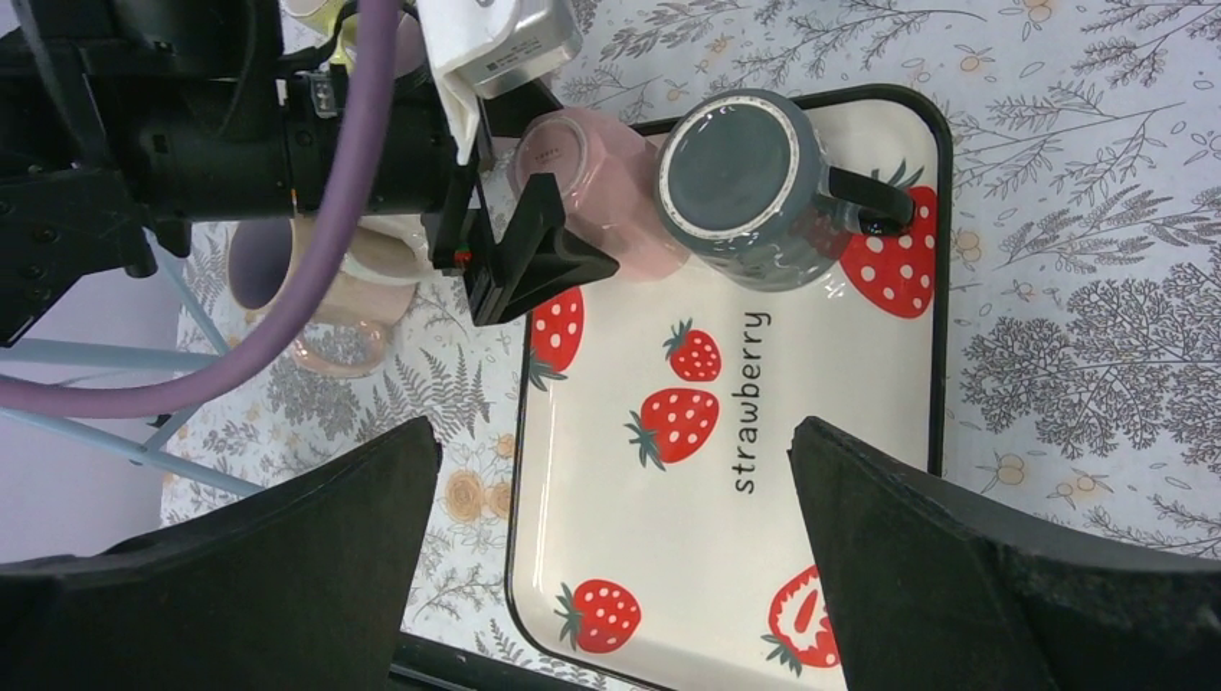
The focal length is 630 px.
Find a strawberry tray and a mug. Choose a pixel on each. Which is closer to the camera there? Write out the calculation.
Strawberry tray: at (663, 590), depth: about 38.7 cm
Mug: at (765, 209), depth: about 28.7 cm
Depths: 28.7 < 38.7
Closer to the camera: mug
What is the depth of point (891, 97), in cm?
33.8
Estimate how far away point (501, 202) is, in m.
0.488
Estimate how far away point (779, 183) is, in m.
0.285
